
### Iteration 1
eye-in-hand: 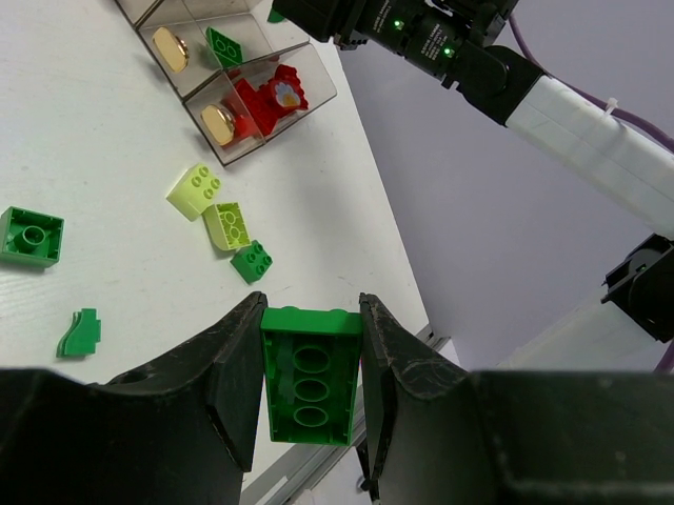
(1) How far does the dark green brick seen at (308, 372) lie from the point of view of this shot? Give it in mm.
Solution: 137 millimetres.
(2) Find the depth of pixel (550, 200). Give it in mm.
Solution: 687 millimetres.
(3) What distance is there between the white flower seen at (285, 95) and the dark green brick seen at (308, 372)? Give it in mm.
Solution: 464 millimetres.

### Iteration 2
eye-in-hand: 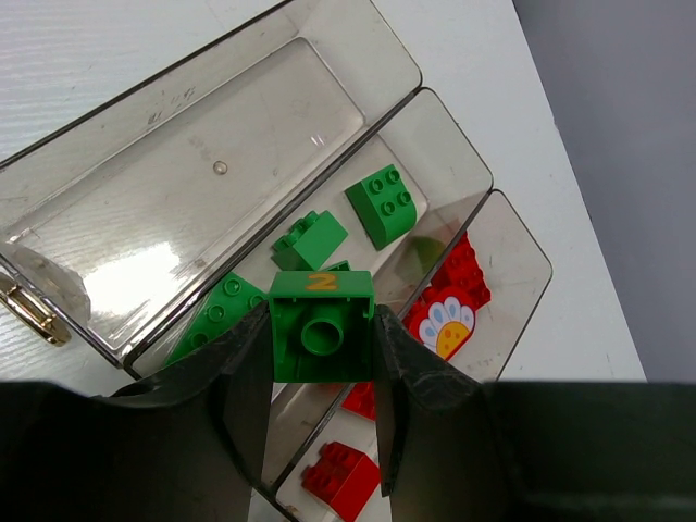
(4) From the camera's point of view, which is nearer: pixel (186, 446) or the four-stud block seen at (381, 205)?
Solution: Pixel (186, 446).
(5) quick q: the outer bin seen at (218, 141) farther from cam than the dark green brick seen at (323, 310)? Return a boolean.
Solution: True
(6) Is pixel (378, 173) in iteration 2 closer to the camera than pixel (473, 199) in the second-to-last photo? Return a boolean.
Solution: True
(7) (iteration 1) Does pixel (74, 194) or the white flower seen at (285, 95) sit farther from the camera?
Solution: The white flower seen at (285, 95).
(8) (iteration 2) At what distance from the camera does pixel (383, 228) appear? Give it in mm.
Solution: 276 millimetres.
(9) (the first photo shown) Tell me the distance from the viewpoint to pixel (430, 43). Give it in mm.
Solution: 409 millimetres.
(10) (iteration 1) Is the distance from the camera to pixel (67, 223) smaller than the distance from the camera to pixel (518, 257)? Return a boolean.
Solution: True
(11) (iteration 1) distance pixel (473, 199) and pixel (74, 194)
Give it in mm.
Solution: 633 millimetres.
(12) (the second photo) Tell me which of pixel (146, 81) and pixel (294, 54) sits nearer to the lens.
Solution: Pixel (146, 81).
